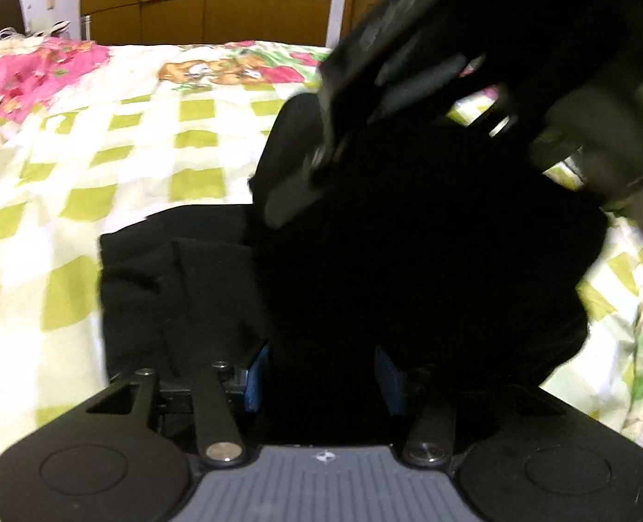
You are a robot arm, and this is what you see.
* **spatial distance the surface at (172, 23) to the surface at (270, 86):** 181.3cm
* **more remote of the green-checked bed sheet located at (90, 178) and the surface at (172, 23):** the surface at (172, 23)
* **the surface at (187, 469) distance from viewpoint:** 5.3cm
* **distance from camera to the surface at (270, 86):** 56.5cm
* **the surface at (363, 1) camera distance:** 230.6cm
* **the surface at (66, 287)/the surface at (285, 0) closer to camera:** the surface at (66, 287)
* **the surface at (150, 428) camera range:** 6.6cm
